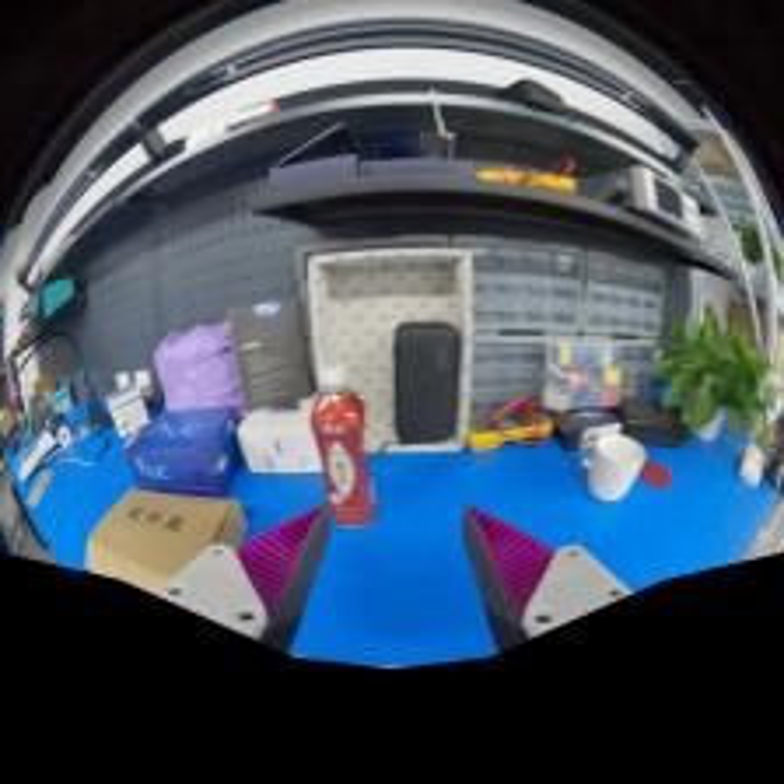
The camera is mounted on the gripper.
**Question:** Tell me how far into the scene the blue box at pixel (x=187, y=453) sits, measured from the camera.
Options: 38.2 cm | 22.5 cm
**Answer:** 38.2 cm

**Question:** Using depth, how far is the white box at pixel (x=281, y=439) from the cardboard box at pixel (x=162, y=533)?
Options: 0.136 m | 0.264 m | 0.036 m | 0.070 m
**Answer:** 0.264 m

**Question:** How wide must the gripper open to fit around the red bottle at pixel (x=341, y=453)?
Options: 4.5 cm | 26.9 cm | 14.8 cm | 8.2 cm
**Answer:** 4.5 cm

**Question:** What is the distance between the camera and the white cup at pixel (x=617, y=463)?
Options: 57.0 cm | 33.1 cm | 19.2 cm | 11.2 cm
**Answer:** 33.1 cm

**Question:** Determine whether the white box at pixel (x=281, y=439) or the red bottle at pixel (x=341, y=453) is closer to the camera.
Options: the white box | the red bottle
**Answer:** the red bottle

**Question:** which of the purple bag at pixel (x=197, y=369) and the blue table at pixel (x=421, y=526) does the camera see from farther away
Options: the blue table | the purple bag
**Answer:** the purple bag

